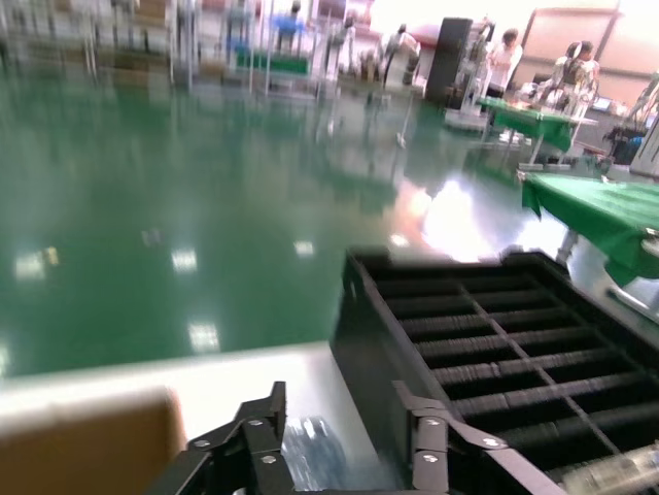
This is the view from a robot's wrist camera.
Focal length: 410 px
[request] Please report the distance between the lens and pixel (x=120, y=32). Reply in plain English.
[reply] From the viewpoint of this photo, pixel (x=120, y=32) is 538.5 cm away.
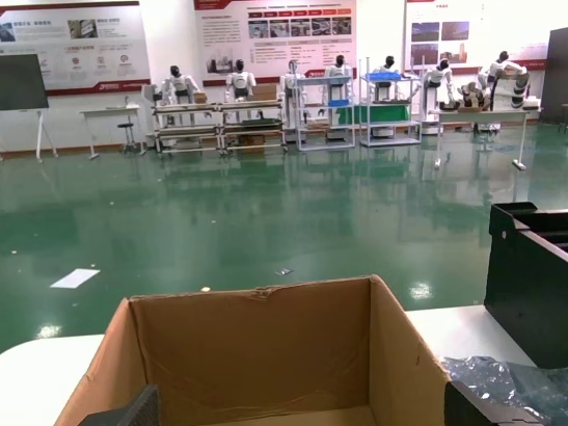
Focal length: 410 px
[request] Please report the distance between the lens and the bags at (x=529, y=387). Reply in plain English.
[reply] From the viewpoint of this photo, the bags at (x=529, y=387) is 44.2 cm away.
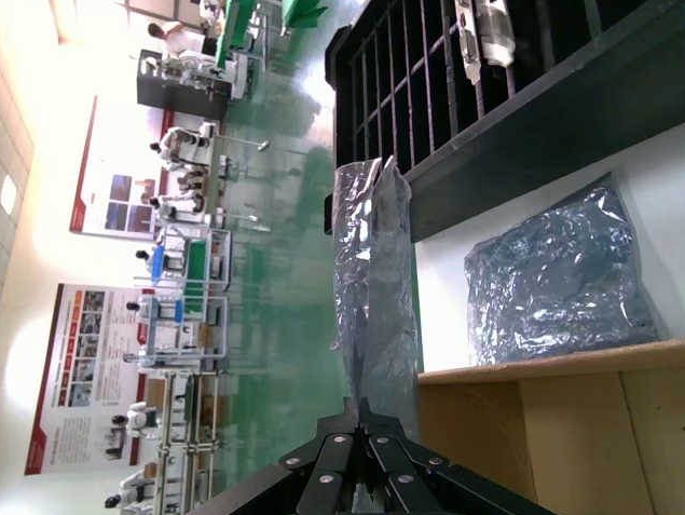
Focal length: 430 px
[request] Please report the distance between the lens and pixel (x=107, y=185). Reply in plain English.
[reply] From the viewpoint of this photo, pixel (x=107, y=185) is 720.1 cm away.
